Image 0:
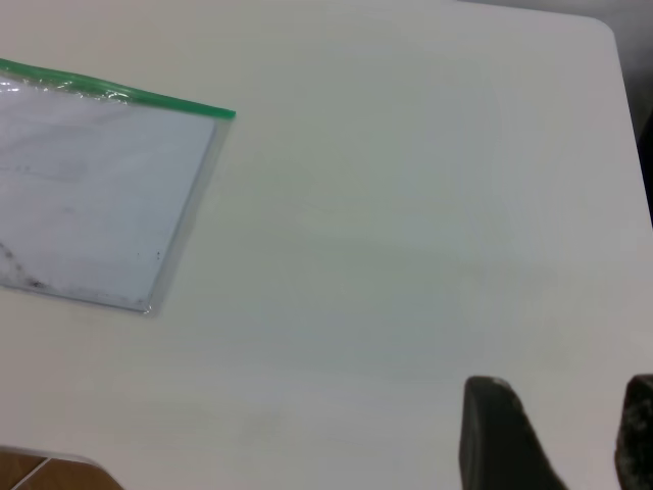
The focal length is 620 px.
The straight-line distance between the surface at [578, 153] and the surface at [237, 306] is 36.6 centimeters.
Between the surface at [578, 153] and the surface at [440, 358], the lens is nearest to the surface at [440, 358].
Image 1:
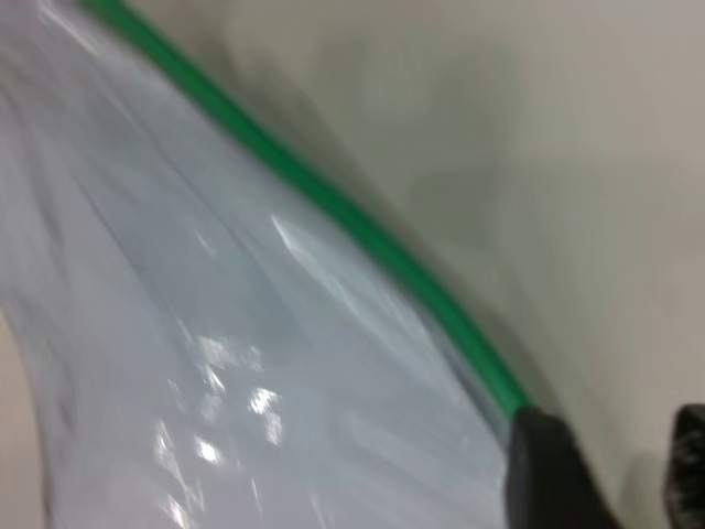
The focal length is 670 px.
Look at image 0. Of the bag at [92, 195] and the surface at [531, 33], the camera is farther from the surface at [531, 33].
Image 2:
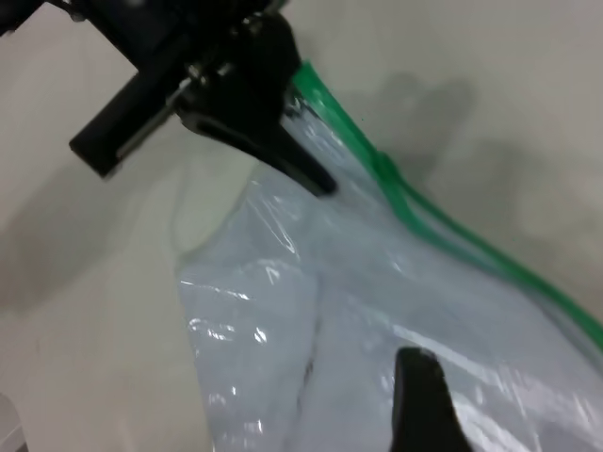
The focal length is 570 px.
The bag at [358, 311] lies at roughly 32.8 centimeters from the camera.
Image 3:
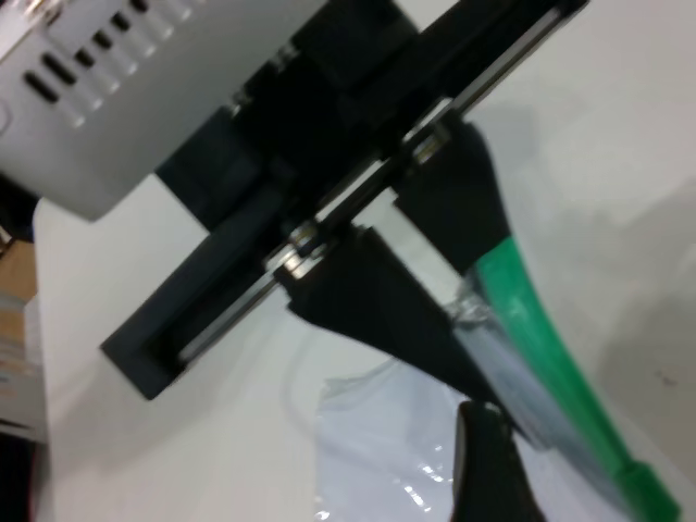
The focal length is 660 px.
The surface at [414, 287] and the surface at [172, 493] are 27.9 centimeters apart.
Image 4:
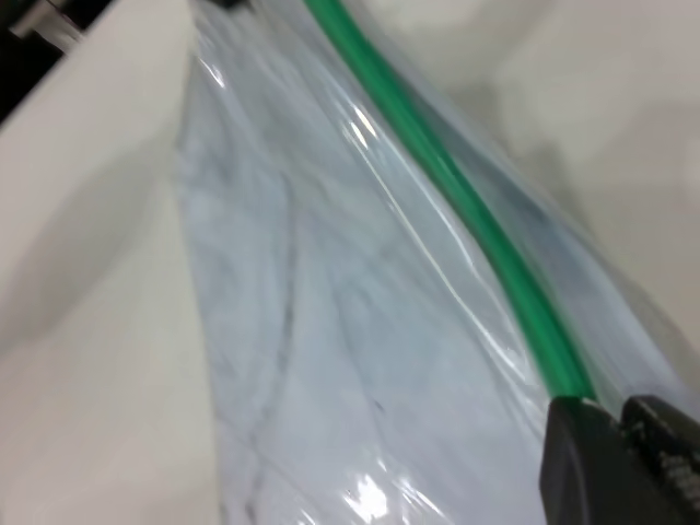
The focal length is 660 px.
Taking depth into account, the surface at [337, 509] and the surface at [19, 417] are 24.1 centimeters apart.
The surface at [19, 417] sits 40.1 centimeters from the camera.
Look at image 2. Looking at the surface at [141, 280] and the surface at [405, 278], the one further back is the surface at [141, 280].
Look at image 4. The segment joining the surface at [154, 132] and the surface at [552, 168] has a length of 28.6 centimeters.
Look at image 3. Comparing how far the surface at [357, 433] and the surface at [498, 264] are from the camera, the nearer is the surface at [498, 264].
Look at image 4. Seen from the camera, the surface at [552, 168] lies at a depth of 25.6 centimeters.
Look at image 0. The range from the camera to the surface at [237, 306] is 51.0 centimeters.
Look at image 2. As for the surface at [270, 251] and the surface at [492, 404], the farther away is the surface at [270, 251].
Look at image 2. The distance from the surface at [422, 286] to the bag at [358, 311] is 3.9 centimeters.
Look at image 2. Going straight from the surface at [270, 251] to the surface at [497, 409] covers 16.6 centimeters.
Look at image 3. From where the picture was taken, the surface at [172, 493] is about 37.0 centimeters away.
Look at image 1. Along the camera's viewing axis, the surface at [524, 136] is 24.0 centimeters out.
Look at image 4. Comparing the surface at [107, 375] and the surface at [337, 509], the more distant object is the surface at [107, 375].
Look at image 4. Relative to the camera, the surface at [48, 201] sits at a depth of 49.6 centimeters.
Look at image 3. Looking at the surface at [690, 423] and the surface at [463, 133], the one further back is the surface at [690, 423].
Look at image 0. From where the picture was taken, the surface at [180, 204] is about 56.0 centimeters away.
